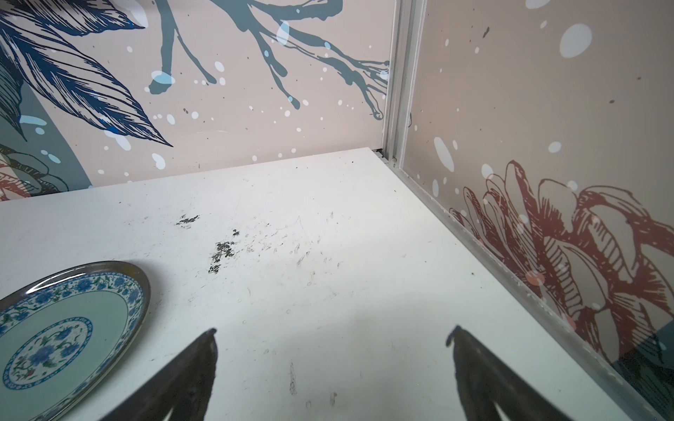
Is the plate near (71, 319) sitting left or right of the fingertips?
Easy: left.

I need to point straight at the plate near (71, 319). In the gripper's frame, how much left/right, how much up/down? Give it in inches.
It's 9.6 inches to the left and 3.7 inches down.

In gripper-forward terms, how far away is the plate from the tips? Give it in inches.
About 3.4 inches along the axis.

